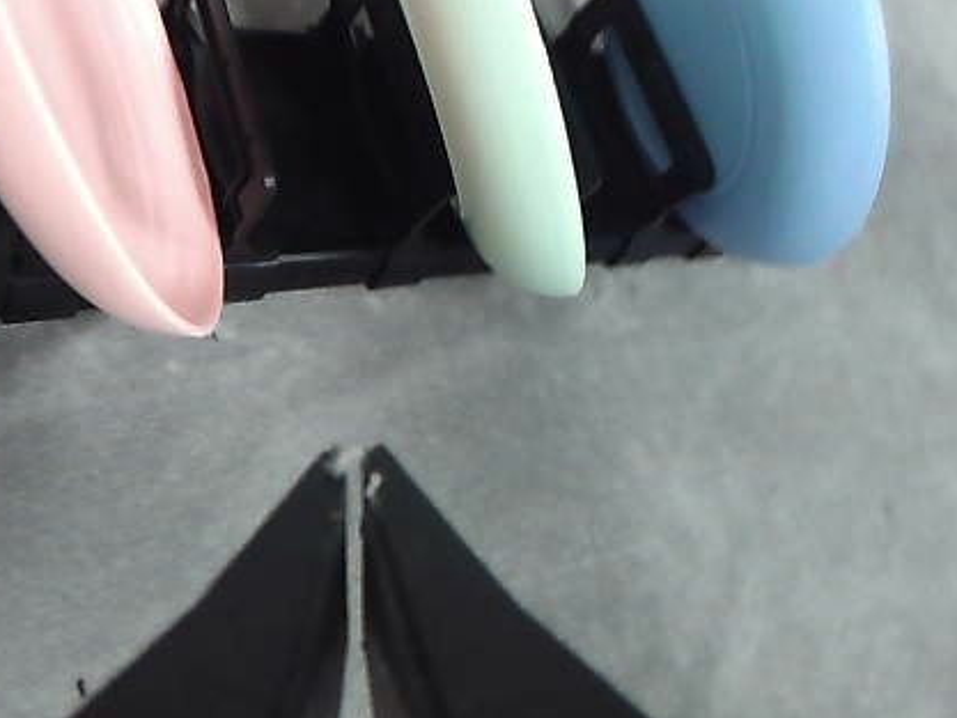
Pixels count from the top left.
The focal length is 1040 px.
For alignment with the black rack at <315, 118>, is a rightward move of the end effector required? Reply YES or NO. NO
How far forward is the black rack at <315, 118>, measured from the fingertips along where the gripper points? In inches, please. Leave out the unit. 12.5
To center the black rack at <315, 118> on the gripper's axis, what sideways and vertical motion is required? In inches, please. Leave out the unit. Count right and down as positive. -0.7, 1.4
